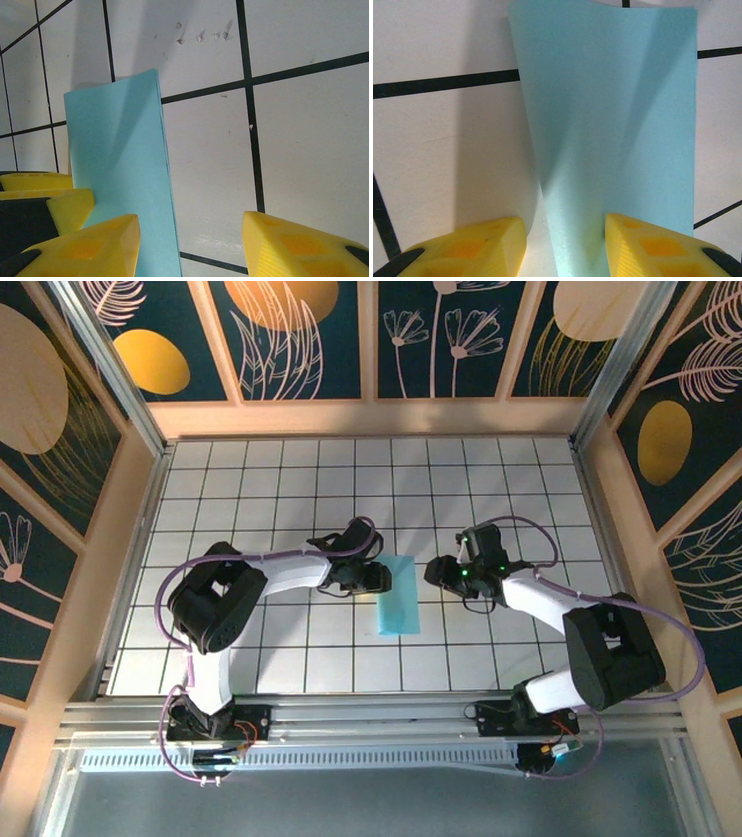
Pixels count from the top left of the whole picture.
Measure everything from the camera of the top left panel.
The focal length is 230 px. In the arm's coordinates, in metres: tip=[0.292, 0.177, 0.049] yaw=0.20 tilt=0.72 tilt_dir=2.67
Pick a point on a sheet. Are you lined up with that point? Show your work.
Sheet: at (121, 161)
Going straight down, the gripper lands at: (229, 200)
Error right in the picture ≈ -0.085 m
Error up in the picture ≈ 0.016 m
Picture right, in the arm's axes = (cos(yaw), sin(yaw)) = (cos(0.20), sin(0.20)) = (0.980, 0.199)
Picture up, in the arm's axes = (-sin(yaw), cos(yaw)) = (-0.199, 0.980)
Move = error right · picture right + error up · picture up = -0.085 · (0.980, 0.199) + 0.016 · (-0.199, 0.980) = (-0.086, -0.001) m
New position = tip + move = (0.292, 0.177) + (-0.086, -0.001) = (0.206, 0.176) m
Length of the move = √((-0.086)² + (-0.001)²) = 0.086 m
Lined up (within 0.02 m)? 0.086 ≥ 0.02, so no
